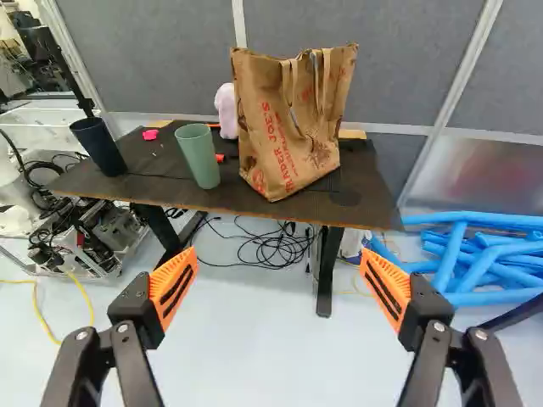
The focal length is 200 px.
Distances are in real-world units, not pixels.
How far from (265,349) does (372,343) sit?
46.1 cm

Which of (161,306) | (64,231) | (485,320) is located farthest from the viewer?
(485,320)

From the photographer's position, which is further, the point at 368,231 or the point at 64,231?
the point at 368,231

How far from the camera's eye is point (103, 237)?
0.94 metres

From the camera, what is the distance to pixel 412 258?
3.795 ft

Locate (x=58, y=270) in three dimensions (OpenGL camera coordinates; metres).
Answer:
(-1.146, -0.311, -1.015)

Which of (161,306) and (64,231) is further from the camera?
(64,231)

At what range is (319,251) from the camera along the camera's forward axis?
118.8 centimetres

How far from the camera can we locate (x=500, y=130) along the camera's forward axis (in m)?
0.90

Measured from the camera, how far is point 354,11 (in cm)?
72.6

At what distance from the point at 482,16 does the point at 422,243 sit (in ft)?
3.36

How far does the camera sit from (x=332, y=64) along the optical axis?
0.51m

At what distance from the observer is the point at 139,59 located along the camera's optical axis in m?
0.98

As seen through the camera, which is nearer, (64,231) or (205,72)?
(64,231)

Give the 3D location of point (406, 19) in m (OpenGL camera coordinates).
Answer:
(0.458, 0.685, -0.708)

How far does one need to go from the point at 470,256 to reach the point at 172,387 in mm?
1457

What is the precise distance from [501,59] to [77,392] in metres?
1.34

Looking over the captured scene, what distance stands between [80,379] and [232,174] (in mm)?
612

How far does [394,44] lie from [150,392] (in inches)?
43.22

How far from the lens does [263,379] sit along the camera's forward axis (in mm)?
766

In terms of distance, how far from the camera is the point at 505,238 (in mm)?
1010

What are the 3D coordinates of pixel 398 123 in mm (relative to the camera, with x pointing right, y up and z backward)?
(555, 406, -941)

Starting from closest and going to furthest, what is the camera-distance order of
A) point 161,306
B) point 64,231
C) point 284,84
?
point 161,306
point 284,84
point 64,231
